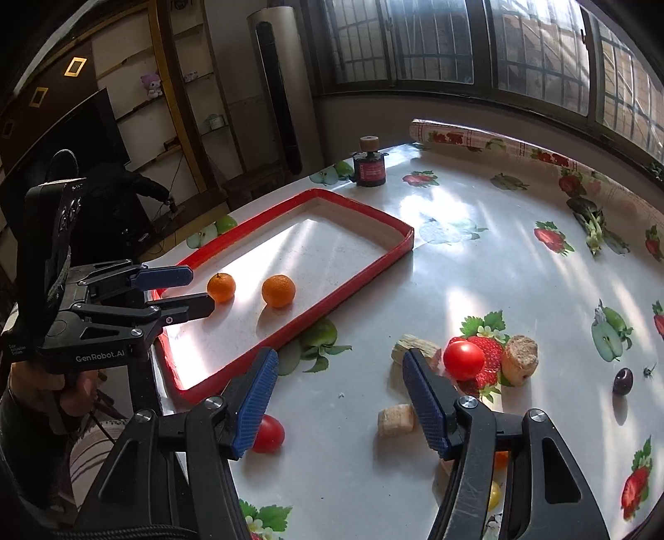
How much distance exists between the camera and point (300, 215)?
0.40 metres

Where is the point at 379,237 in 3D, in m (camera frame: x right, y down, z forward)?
(0.054, -0.064, 0.328)

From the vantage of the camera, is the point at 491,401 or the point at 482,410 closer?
the point at 482,410

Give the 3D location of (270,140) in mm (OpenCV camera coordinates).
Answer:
(-576, -1232, 1853)

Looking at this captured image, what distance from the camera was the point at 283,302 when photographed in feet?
0.84

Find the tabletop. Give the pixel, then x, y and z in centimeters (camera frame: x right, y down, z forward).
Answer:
[519,270], at (21.9, -1.9, 25.4)

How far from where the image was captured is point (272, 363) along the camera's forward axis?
0.11 m

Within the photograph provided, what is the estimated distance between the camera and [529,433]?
5.3cm

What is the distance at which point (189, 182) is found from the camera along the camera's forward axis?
1.75 meters

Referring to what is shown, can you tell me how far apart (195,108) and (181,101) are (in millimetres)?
134

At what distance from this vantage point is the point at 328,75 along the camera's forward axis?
1601mm

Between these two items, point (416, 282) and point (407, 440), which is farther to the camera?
point (416, 282)

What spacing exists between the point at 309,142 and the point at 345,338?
6.633 ft

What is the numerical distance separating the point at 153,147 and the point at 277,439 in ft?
7.23

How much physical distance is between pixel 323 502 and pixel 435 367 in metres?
0.14

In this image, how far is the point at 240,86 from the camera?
1.43 m

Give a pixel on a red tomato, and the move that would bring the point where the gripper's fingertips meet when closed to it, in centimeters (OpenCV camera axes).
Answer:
(464, 359), offset (9.5, 2.0, 4.5)

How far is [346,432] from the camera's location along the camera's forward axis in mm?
172

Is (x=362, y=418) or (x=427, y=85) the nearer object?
(x=362, y=418)
